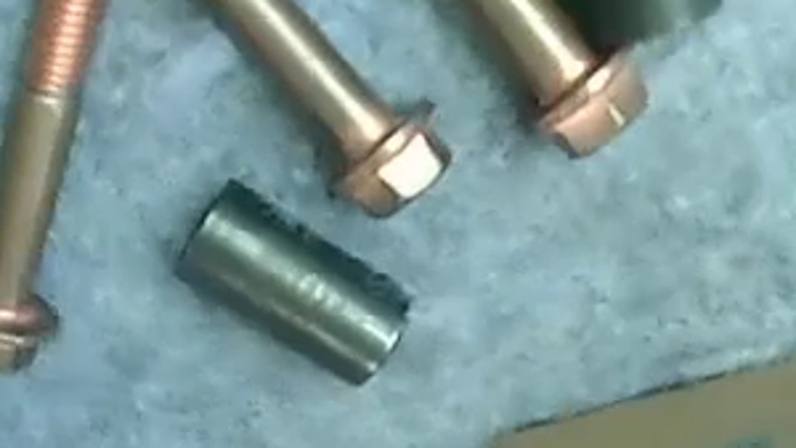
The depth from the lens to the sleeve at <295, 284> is 17.6 centimetres.
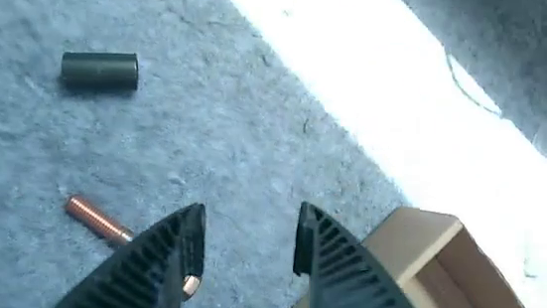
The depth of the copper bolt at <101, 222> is 21.6 centimetres.
